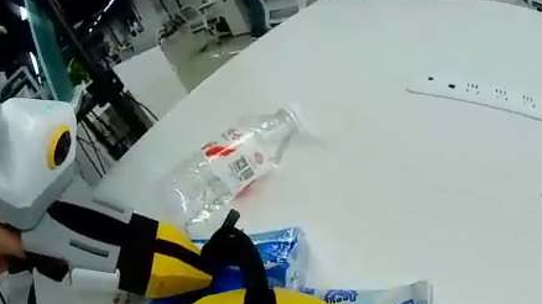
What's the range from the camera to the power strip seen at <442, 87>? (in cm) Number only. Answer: 25.3
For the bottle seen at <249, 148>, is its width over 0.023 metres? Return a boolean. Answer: True
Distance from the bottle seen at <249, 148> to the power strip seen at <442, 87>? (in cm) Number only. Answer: 25.6
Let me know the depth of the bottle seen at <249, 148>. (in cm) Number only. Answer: 24.3
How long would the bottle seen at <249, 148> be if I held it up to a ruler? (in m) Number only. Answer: 0.160
